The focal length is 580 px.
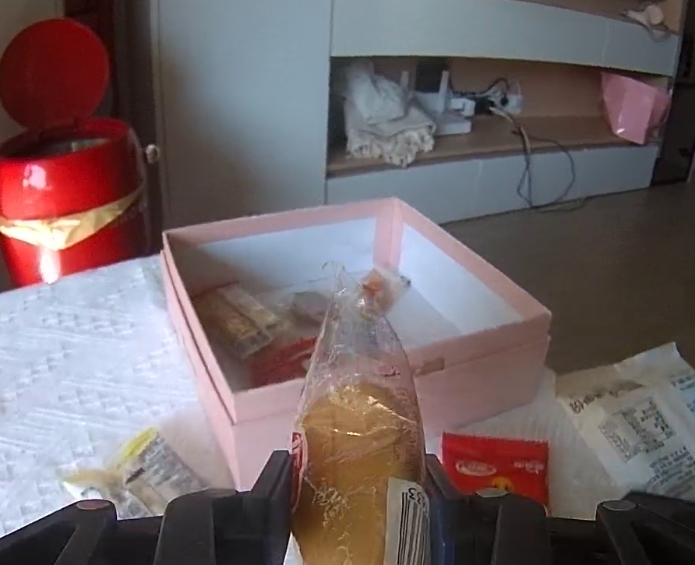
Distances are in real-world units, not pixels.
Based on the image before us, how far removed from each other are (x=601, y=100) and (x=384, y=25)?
1.427 m

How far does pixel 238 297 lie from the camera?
0.422 m

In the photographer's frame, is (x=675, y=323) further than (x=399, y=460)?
Yes

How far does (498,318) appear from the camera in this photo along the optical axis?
1.264 feet

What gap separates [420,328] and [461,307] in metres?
0.035

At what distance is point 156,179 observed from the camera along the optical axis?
1373 millimetres

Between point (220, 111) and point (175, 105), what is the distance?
111 mm

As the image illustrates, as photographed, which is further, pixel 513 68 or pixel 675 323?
pixel 513 68

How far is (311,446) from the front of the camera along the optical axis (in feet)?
0.454

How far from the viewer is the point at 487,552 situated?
0.095 meters

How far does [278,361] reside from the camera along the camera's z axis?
0.372 metres

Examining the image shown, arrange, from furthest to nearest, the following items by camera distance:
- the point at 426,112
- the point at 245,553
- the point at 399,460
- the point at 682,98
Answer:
the point at 682,98 > the point at 426,112 > the point at 399,460 > the point at 245,553

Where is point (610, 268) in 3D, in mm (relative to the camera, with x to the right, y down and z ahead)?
(856, -57, 1778)

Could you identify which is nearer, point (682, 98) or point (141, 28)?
point (141, 28)

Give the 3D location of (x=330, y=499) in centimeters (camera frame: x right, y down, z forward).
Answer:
(-0.4, 4.9, 12.6)

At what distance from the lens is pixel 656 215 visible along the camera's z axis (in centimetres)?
222.8

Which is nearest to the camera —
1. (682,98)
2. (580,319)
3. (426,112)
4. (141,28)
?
(141,28)

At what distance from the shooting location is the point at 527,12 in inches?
66.22

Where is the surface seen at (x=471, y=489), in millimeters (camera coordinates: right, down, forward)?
(65, 108, 289)

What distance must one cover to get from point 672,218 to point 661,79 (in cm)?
63.1

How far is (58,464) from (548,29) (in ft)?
6.388

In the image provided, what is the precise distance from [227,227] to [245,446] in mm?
202

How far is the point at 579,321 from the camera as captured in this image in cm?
149.7
